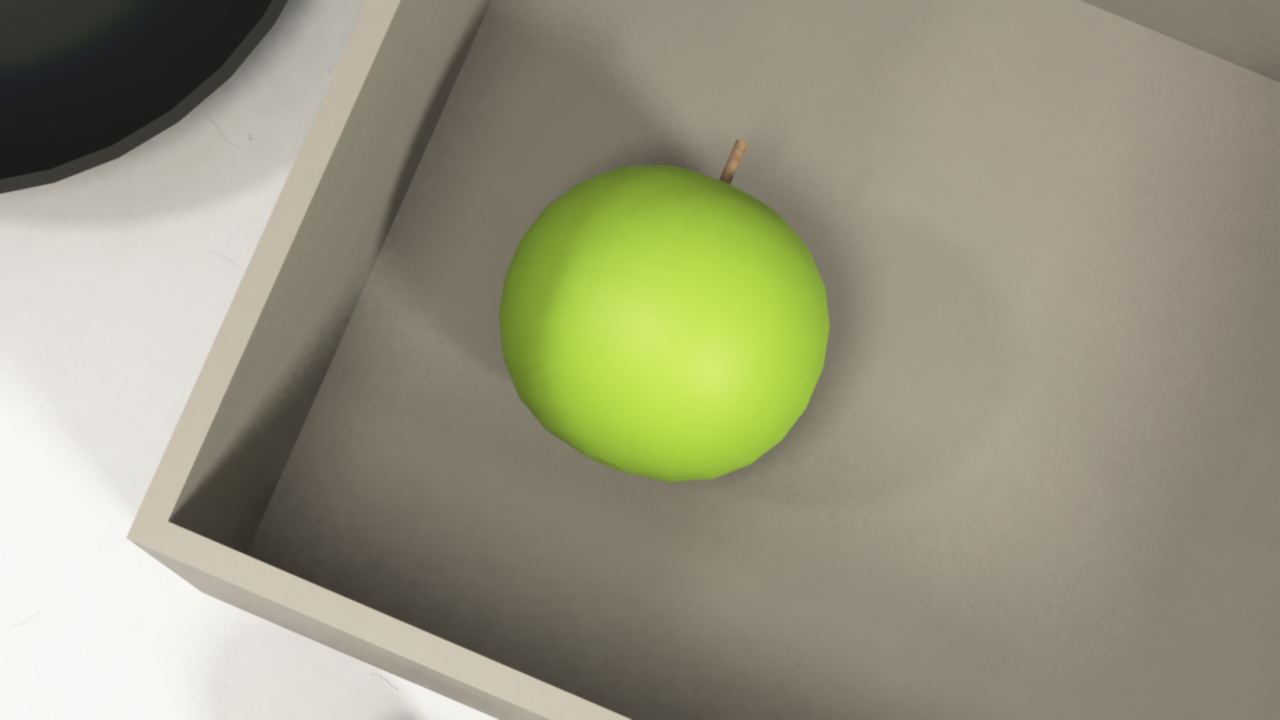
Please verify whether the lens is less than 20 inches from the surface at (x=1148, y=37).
No
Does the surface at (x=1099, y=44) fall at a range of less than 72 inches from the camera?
Yes
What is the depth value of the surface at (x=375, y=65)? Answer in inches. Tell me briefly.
Maybe 26.5 inches.
